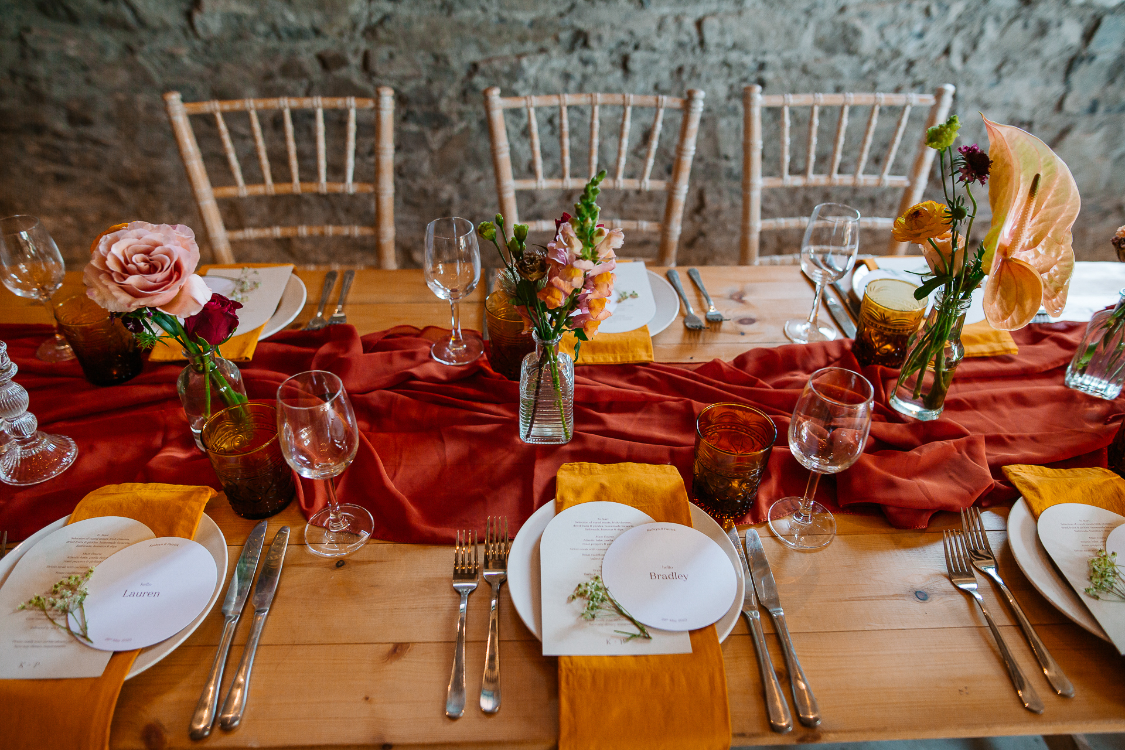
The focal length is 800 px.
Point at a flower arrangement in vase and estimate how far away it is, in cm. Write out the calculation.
Pixel: (998, 259)
Edges: (919, 418), (1029, 135)
Apparent size = sqrt((1029 - 919)^2 + (418 - 135)^2) = 304 px
Real size ≈ 33.4 cm
Depth = focal length * real size / apparent size = 800 * 33.4 / 304 = 87.9 cm
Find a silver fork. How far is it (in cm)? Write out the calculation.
Pixel: (494, 582)
Edges: (490, 712), (496, 518)
Apparent size = sqrt((496 - 490)^2 + (712 - 518)^2) = 194 px
Real size ≈ 19.2 cm
Depth = focal length * real size / apparent size = 800 * 19.2 / 194 = 79.2 cm
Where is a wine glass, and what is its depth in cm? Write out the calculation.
Pixel: (323, 456)
Edges: (305, 372), (343, 555)
Apparent size = sqrt((343 - 305)^2 + (555 - 372)^2) = 187 px
Real size ≈ 18.7 cm
Depth = focal length * real size / apparent size = 800 * 18.7 / 187 = 80.0 cm
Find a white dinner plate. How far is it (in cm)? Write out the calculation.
Pixel: (531, 577)
Edges: (507, 570), (740, 567)
Apparent size = sqrt((740 - 507)^2 + (570 - 567)^2) = 233 px
Real size ≈ 23.2 cm
Depth = focal length * real size / apparent size = 800 * 23.2 / 233 = 79.7 cm
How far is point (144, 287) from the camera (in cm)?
76.6
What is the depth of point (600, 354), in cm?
112.1
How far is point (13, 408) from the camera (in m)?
0.912
